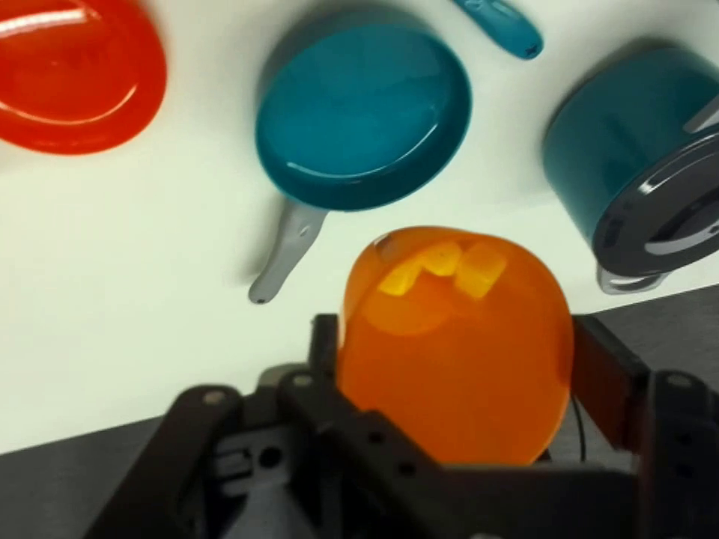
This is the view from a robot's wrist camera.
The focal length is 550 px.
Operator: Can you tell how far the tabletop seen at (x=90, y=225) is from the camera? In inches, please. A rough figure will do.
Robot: ~13 inches
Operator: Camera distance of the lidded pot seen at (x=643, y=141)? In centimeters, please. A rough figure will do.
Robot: ~28 centimeters
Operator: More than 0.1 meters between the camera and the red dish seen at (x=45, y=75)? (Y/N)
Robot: Y
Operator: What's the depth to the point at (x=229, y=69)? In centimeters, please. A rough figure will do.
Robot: ~27 centimeters
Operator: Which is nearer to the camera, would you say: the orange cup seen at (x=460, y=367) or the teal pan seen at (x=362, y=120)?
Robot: the orange cup
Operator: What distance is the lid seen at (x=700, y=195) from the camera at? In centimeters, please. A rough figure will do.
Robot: ~29 centimeters
